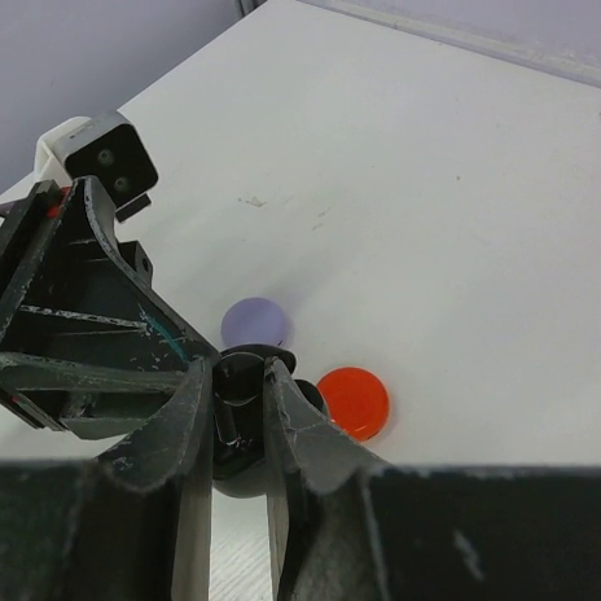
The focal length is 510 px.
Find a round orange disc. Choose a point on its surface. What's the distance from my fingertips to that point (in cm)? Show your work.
Where the fingertips would meet: at (241, 369), depth ≈ 14.9 cm
Round orange disc: at (355, 395), depth ≈ 31.7 cm
Forward = object depth - fingertip depth = 31.7 - 14.9 = 16.8 cm
Right of the fingertips ≈ 7.0 cm
Down from the fingertips ≈ 3.5 cm
Distance = √(forward² + right² + down²) = √(16.8² + 7.0² + 3.5²) = 18.5 cm
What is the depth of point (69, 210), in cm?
21.3
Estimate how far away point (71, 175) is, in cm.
25.1
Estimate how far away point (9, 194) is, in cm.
57.2
